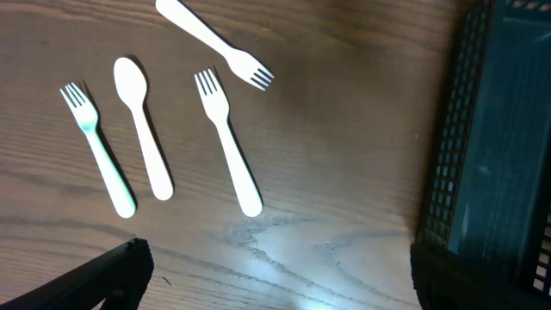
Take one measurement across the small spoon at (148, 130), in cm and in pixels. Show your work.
Physical size ≈ 16.4 cm
Opposite edges: (122, 57), (171, 195)
Apparent size = sqrt((171 - 122)^2 + (195 - 57)^2) = 146 px
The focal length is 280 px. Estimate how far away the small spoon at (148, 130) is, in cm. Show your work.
Distance from the camera = focal length * physical size / apparent size = 280 * 16.4 / 146 = 31.5 cm
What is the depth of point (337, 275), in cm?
29.4
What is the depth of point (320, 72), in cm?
29.5
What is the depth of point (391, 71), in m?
0.289
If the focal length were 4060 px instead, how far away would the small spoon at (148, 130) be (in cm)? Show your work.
Distance from the camera = focal length * physical size / apparent size = 4060 * 16.4 / 146 = 456.1 cm
